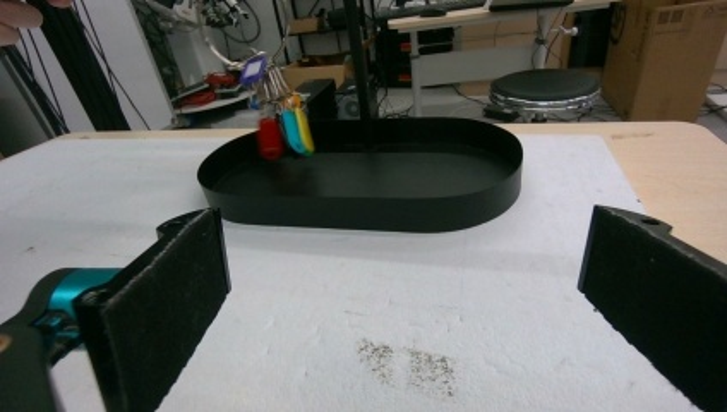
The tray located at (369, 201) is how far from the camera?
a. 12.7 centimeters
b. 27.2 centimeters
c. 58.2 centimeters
b
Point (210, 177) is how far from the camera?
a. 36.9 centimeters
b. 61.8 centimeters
a
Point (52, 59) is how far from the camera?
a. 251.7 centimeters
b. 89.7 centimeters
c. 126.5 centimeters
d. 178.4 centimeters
c
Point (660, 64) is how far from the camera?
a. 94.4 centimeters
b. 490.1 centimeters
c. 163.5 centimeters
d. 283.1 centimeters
c
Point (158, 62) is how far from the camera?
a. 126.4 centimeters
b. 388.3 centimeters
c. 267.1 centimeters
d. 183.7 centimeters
c
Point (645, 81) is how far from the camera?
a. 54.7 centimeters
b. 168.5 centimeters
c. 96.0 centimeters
b
